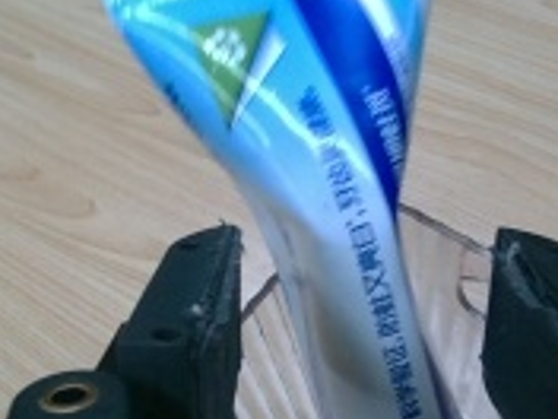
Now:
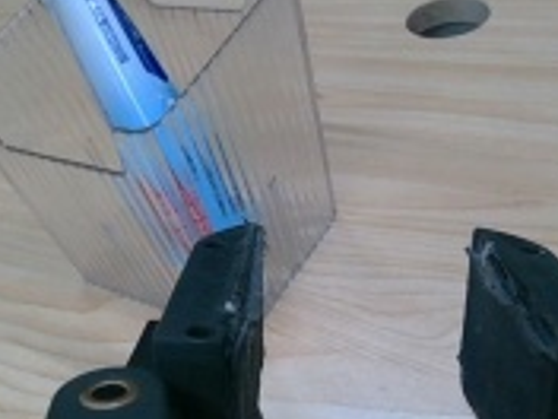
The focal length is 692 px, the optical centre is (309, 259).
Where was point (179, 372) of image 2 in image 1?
on the gripper
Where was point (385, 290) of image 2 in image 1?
out of view
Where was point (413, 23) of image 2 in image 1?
out of view
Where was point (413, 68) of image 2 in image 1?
out of view
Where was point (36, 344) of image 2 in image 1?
out of view
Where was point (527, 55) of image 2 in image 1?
out of view
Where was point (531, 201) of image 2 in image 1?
out of view
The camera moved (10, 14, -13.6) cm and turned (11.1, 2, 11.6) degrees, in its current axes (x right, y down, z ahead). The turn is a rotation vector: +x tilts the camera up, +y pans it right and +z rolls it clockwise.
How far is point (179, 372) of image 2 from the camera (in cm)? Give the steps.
Same point in image 1: it moves with the camera, so can't triangulate
Depth by eye ≈ 7.5 cm
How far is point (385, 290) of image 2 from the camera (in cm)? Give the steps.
Same point in image 1: out of view, so can't triangulate
Depth by eye ≈ 27.7 cm
